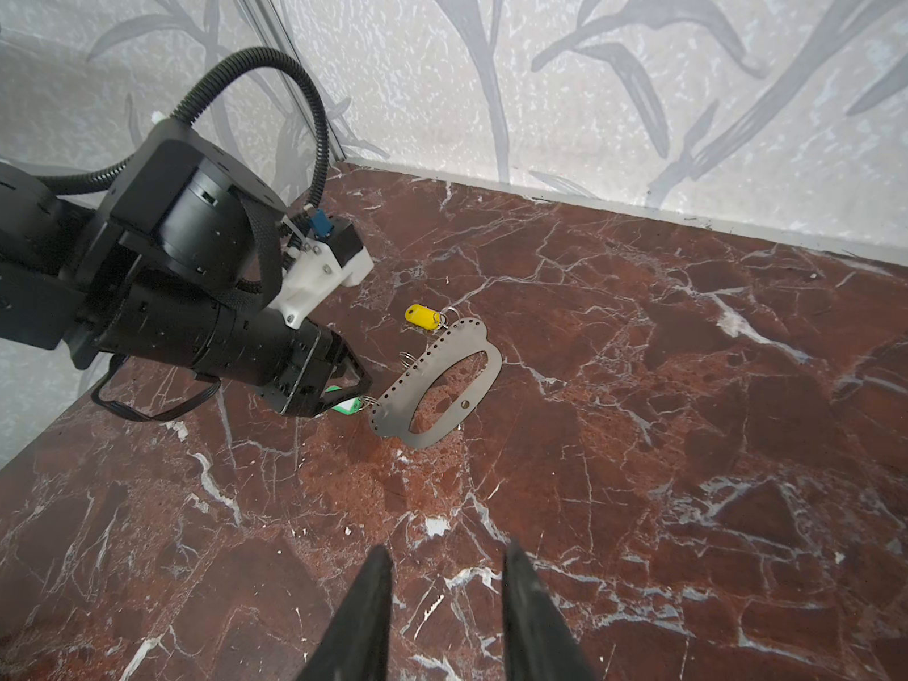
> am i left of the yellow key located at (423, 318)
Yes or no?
no
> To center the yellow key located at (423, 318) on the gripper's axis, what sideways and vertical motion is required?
It's 1.6 cm to the left and 8.3 cm down.
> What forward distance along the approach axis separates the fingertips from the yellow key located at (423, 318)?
Estimated 33.6 cm.
